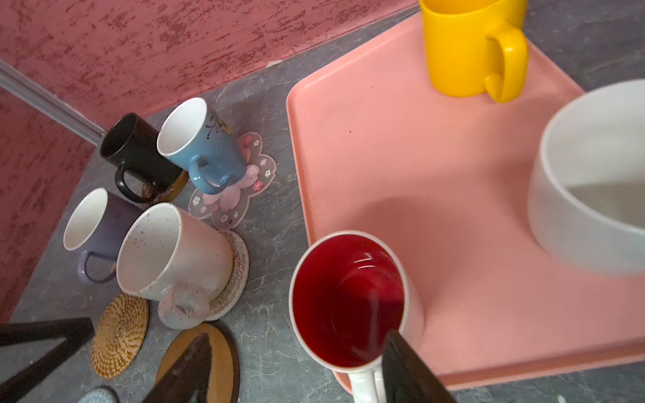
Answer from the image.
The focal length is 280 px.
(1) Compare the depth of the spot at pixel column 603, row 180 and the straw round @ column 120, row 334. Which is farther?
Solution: the straw round @ column 120, row 334
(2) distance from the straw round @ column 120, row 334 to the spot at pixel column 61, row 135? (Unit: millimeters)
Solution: approx. 592 mm
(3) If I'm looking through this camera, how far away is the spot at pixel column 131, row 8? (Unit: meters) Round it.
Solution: approx. 0.44 m
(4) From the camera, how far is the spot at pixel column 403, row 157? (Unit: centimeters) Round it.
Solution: approx. 31 cm
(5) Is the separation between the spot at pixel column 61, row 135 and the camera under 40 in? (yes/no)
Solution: yes
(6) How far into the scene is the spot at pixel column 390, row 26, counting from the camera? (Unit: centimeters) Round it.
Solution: approx. 41 cm
